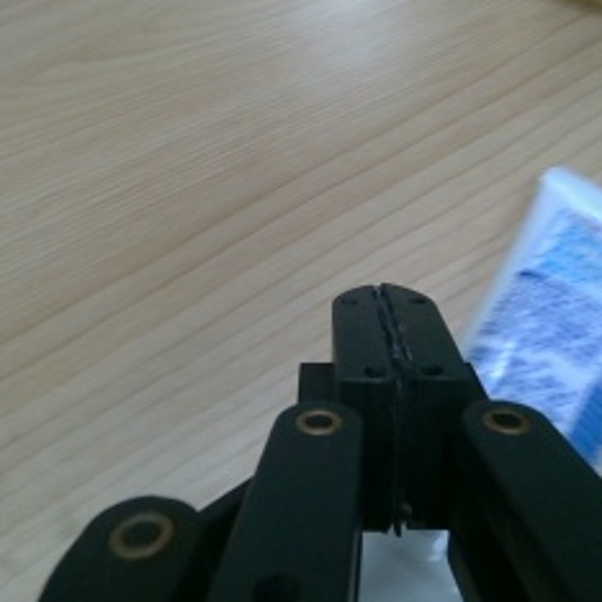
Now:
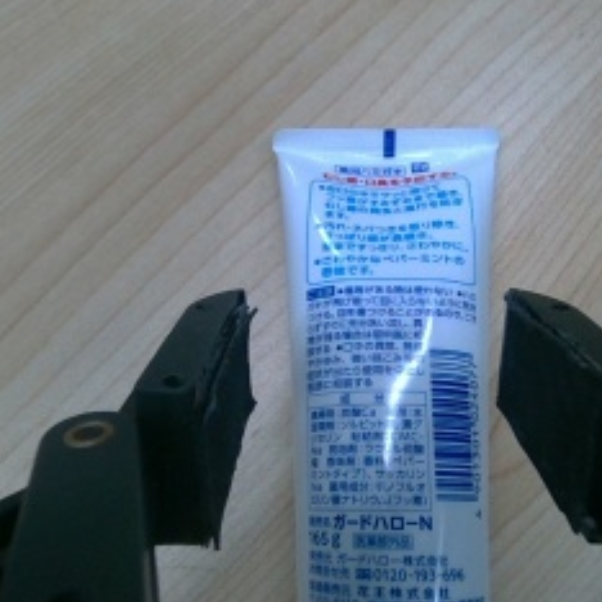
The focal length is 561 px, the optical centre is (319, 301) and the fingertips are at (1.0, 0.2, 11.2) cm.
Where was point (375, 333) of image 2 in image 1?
[558, 324]
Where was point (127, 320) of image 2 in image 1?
[277, 297]
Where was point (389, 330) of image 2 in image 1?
[571, 329]
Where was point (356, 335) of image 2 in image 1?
[541, 317]
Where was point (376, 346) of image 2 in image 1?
[554, 332]
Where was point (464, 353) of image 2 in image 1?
out of view
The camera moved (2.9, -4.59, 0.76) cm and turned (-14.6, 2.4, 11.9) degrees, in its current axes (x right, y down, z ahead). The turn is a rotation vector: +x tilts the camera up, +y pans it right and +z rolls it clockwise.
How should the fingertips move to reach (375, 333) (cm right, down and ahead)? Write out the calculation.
In image 1: (558, 324)
Lens distortion: small
Without the rotation = (558, 324) rotated by (14.6, -2.4, -11.9) degrees = (523, 132)
Shift in y = 132 - 333 = -201 px
Pixels from centre = 132 - 301 = -169 px
Depth = (focal length · move down - pixels from centre · move ahead) / shift = (561 · (-4.59) - (-169) · 0.76) / (-201) = (-2574.99 - (-128.44)) / (-201) = -2446.55 / (-201) = 12.2 cm
Right of the camera = (x - centre x) · depth / focal length = (375 - 319) · 12.2 / 561 = 1.2 cm
Down from the camera = (y - centre y) · depth / focal length = (333 - 301) · 12.2 / 561 = 0.7 cm
From the fingertips = (right, down, depth) - fingertips = (1.2, 0.7, 12.2) - (1.0, 0.2, 11.2) = (0.2, 0.5, 1.0) cm
Between the fingers? maybe
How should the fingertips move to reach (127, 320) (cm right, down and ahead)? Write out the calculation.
In image 1: (277, 297)
Lens distortion: small
Without the rotation = (277, 297) rotated by (14.6, -2.4, -11.9) degrees = (236, 163)
Shift in y = 163 - 320 = -157 px
Pixels from centre = 163 - 301 = -138 px
Depth = (focal length · move down - pixels from centre · move ahead) / shift = (561 · (-4.59) - (-138) · 0.76) / (-157) = (-2574.99 - (-104.88)) / (-157) = -2470.11 / (-157) = 15.7 cm
Right of the camera = (x - centre x) · depth / focal length = (127 - 319) · 15.7 / 561 = -5.4 cm
Down from the camera = (y - centre y) · depth / focal length = (320 - 301) · 15.7 / 561 = 0.5 cm
From the fingertips = (right, down, depth) - fingertips = (-5.4, 0.5, 15.7) - (1.0, 0.2, 11.2) = (-6.4, 0.3, 4.5) cm
Between the fingers? no
